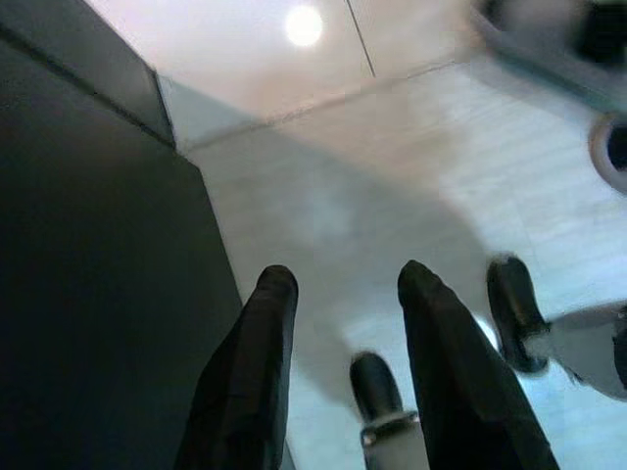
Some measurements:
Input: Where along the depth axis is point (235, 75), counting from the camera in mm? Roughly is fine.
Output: 698 mm
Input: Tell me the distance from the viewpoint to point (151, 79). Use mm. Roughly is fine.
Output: 601 mm
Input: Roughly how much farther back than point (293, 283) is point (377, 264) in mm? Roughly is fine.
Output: 559 mm
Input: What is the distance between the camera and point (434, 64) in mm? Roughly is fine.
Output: 667 mm
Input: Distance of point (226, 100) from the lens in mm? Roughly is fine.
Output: 695 mm
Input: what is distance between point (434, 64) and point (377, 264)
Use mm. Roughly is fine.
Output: 350 mm
